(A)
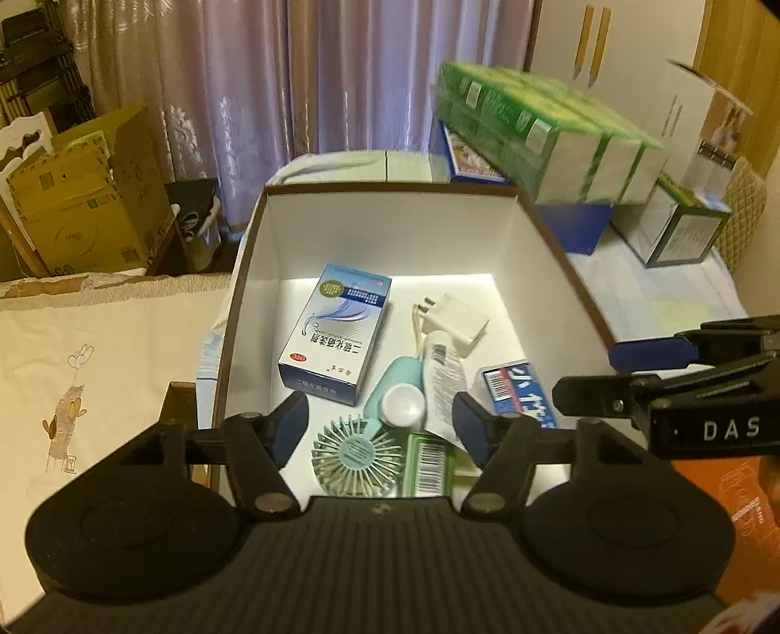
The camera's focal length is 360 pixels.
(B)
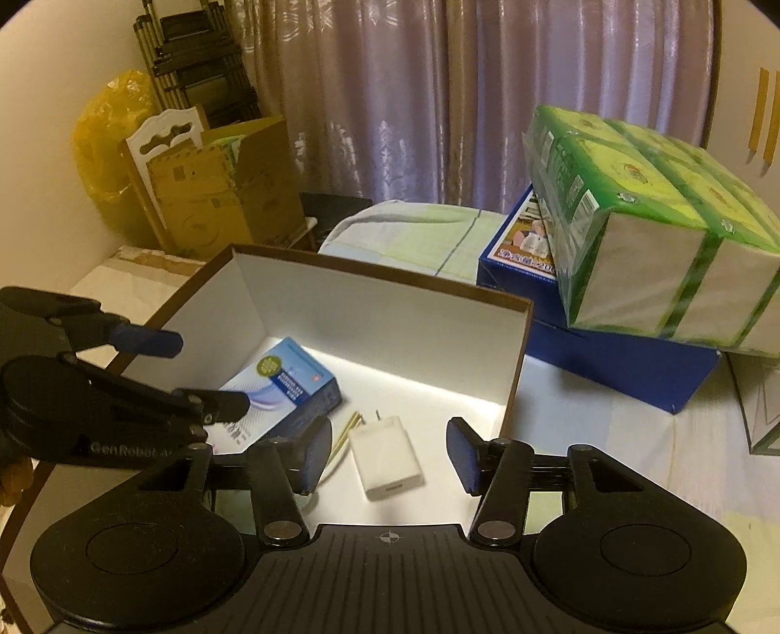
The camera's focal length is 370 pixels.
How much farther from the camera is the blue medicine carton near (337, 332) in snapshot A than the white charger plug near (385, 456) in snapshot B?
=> 47mm
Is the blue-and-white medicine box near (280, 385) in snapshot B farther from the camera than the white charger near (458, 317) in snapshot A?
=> Nope
